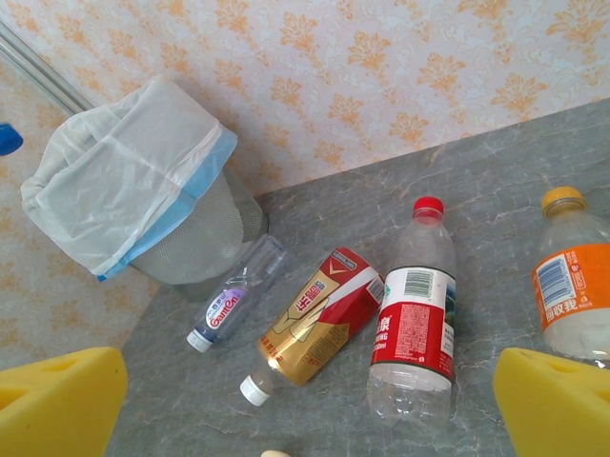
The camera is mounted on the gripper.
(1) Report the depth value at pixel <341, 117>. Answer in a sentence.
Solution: Pixel <341, 117> is at a depth of 560mm.
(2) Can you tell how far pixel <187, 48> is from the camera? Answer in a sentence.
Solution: Pixel <187, 48> has a depth from the camera of 558mm.
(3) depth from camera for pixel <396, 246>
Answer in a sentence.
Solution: The camera sees pixel <396, 246> at a depth of 376mm.
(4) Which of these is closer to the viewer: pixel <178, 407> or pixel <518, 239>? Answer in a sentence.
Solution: Between pixel <178, 407> and pixel <518, 239>, the one more in the foreground is pixel <518, 239>.
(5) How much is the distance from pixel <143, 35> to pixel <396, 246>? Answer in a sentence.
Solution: Taking depth into account, pixel <143, 35> and pixel <396, 246> are 501mm apart.
